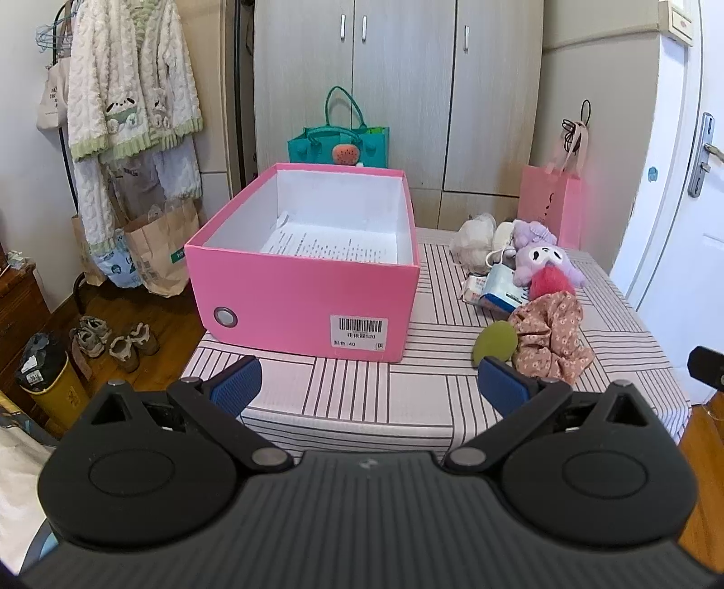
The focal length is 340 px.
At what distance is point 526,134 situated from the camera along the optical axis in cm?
111.8

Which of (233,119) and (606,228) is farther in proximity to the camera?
(233,119)

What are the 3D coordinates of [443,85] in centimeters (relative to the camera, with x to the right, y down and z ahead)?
(27.4, -68.6, 103.3)

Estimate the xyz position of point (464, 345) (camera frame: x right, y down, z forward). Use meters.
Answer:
(0.105, 0.069, 0.349)

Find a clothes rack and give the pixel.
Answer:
(55, 47)

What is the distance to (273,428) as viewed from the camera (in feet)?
0.874

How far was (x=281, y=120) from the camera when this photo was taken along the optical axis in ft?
3.591

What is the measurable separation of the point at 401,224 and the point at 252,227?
0.671 feet

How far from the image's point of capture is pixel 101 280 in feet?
3.976

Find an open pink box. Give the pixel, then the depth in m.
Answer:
(307, 295), 0.279 m

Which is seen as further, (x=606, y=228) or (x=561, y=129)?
(x=561, y=129)

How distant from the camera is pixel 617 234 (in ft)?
2.159

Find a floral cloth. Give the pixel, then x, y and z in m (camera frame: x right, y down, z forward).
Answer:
(550, 337), at (0.190, 0.059, 0.310)

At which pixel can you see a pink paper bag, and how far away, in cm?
[550, 203], 92.0 cm

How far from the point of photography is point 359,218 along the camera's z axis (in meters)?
0.539

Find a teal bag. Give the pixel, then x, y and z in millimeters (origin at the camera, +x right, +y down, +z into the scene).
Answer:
(307, 152), at (-178, -389, 974)

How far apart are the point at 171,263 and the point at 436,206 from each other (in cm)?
106.0

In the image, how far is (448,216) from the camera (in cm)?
131.5

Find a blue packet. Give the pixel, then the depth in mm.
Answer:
(502, 289), 367 mm

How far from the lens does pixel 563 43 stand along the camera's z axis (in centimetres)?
82.1

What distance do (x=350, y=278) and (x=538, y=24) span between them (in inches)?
51.40

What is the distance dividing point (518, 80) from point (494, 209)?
53.8cm
